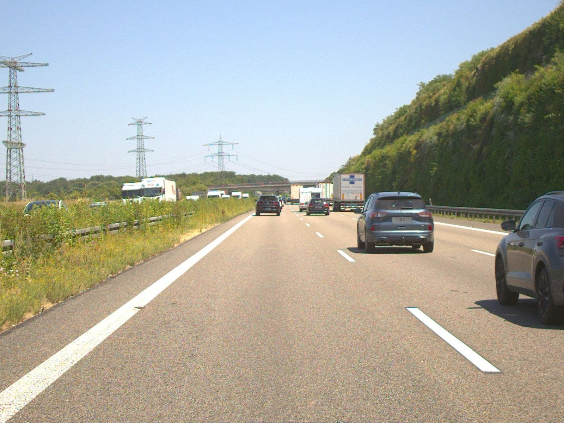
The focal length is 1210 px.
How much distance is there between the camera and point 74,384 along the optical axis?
981 centimetres

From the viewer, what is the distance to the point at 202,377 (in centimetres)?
1034

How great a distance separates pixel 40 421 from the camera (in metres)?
8.22

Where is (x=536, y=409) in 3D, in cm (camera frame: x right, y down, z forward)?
(182, 141, 864)

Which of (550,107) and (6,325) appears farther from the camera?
(550,107)

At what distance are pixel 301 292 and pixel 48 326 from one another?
5828mm

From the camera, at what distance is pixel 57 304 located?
55.0ft

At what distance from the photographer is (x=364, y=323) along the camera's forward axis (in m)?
14.6

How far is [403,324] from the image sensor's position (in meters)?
14.4

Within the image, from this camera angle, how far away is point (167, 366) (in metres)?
10.9

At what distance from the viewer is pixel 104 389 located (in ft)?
31.3

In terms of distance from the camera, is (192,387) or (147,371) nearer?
(192,387)

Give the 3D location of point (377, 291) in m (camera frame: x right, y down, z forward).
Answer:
(1.53, 1.27, 19.38)

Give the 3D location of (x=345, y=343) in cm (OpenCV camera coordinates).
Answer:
(67, 137, 1261)

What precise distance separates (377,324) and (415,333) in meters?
0.95

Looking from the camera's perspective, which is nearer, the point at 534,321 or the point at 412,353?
the point at 412,353

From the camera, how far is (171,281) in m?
21.6

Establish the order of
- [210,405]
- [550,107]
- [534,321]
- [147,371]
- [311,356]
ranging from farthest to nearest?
1. [550,107]
2. [534,321]
3. [311,356]
4. [147,371]
5. [210,405]

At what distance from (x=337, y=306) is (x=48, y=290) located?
3.98m

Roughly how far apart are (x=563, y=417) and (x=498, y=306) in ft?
26.9

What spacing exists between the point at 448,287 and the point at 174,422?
1230cm

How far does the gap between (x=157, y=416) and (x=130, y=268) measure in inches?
622

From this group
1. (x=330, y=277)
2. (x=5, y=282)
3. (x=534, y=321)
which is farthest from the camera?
(x=330, y=277)
